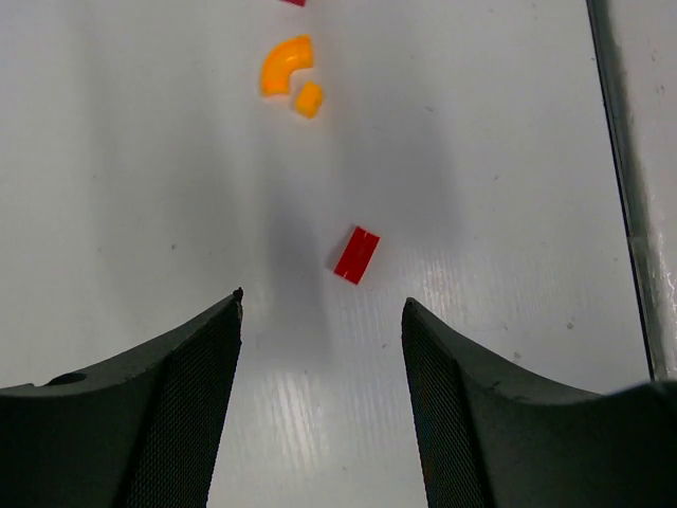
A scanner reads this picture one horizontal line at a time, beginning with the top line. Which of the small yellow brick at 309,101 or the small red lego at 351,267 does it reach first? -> the small yellow brick
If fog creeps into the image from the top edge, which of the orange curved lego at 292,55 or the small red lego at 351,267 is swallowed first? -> the orange curved lego
